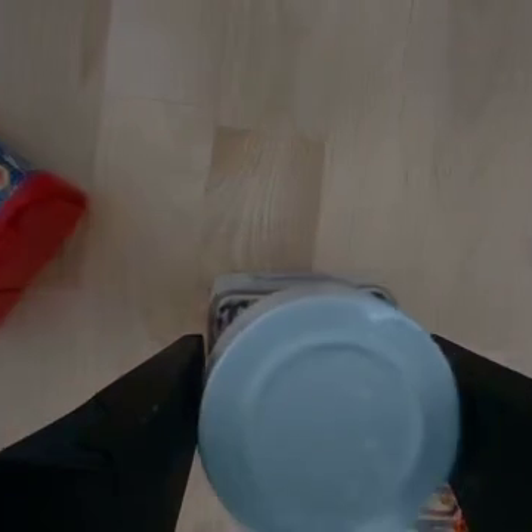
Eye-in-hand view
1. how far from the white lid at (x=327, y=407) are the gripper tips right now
3.1 cm
